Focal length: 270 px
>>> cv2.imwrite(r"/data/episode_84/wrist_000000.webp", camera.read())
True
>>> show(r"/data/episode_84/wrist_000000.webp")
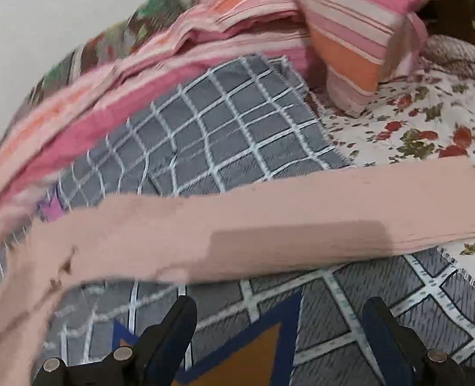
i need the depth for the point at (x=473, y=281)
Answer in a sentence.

I'd estimate 8.2 cm.

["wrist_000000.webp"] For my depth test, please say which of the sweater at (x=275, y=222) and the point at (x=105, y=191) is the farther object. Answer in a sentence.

The point at (x=105, y=191) sits farther back.

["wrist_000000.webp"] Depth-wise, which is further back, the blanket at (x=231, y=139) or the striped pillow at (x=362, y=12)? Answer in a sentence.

The blanket is the more distant one.

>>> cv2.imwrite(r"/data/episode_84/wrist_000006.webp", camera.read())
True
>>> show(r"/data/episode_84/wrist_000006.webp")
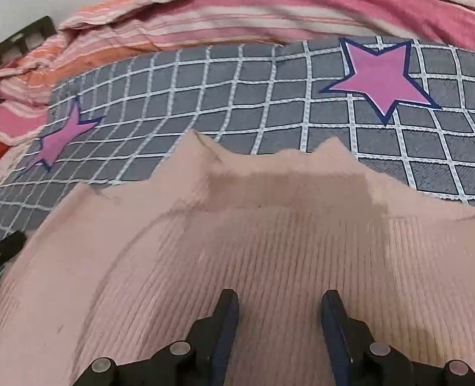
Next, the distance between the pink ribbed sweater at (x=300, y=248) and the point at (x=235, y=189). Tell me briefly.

Straight line: 6.3 cm.

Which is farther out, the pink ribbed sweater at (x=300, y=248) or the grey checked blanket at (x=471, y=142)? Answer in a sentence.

The grey checked blanket is deeper.

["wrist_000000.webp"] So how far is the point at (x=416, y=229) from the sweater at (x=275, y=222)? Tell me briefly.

Approximately 8.8 cm.

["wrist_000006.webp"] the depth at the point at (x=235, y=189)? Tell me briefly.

Roughly 17.7 cm from the viewpoint.

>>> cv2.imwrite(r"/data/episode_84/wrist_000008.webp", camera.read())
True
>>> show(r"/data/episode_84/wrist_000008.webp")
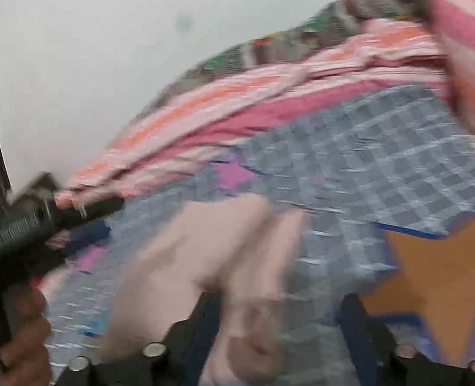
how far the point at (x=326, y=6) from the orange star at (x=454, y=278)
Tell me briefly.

Estimated: 69.4 cm.

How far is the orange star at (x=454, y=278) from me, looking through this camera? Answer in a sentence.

That's 15.1 cm.

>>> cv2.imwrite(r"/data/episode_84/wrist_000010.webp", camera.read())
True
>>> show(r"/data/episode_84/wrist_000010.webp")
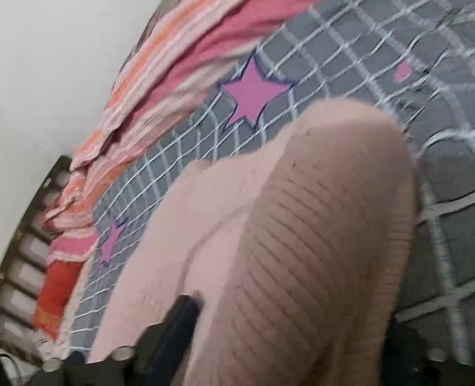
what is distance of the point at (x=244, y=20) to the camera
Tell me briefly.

Somewhere near 31.4 cm.

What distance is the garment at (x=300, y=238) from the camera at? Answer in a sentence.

It's roughly 6.6 cm from the lens.

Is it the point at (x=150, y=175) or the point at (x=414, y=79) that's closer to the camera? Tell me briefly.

The point at (x=414, y=79), by the look of it.

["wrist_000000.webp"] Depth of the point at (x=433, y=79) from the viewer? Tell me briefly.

Close to 25.2 cm.

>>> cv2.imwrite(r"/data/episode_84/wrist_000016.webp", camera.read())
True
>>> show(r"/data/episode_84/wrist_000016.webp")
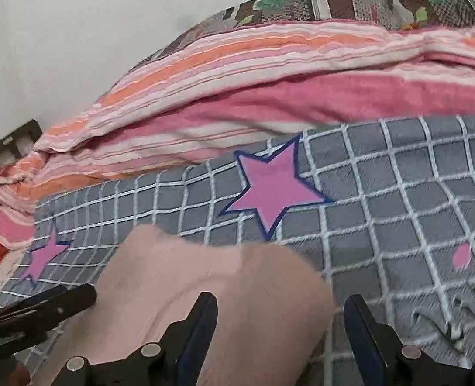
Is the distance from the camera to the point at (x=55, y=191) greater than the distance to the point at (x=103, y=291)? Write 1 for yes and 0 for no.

1

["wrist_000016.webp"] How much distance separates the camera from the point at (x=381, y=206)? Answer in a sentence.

Its depth is about 22.6 cm.

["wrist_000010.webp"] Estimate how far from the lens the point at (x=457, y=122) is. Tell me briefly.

Somewhere near 10.9 cm.

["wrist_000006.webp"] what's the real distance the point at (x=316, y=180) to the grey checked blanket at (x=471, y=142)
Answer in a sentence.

I get 16.4 cm.

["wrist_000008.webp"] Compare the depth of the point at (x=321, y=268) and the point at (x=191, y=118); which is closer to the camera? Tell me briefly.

Looks like the point at (x=321, y=268).

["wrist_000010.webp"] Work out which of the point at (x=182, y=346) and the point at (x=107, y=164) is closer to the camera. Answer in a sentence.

The closer one is the point at (x=182, y=346).

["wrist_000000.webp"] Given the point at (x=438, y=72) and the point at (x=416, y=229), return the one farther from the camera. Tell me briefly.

The point at (x=438, y=72).

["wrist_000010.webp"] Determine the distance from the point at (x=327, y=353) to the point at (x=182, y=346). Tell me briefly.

approx 5.3 cm

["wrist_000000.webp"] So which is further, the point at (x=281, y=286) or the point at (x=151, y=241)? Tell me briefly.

The point at (x=151, y=241).

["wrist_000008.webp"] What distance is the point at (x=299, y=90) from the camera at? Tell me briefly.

51.5 cm or so.

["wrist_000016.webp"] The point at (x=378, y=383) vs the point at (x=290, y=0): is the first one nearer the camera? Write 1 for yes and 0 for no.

1

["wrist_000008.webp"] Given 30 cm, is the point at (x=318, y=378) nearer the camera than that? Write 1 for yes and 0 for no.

1

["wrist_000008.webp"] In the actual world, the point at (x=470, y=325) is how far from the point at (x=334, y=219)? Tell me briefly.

19.4 cm

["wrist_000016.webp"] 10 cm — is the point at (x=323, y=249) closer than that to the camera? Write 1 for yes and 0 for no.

0

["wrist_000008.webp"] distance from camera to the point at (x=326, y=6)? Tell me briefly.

55.5 cm, roughly.

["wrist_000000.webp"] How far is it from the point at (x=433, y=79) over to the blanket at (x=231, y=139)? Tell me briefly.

Around 26.4 cm, point to point.

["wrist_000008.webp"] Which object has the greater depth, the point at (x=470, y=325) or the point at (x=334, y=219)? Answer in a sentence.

The point at (x=334, y=219) is further away.

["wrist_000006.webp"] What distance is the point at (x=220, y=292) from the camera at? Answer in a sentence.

It's roughly 11.8 cm from the lens.

